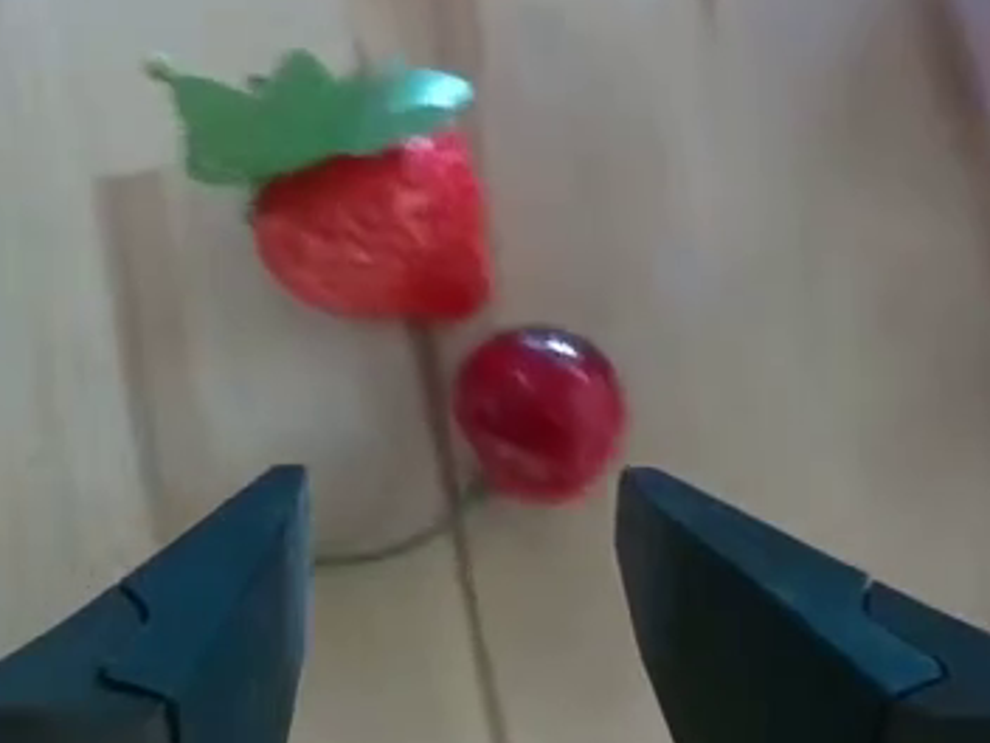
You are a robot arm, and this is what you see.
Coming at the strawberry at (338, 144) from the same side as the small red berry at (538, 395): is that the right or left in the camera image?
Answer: Right.
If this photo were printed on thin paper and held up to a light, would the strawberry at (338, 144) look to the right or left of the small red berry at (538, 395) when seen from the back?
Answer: Right.
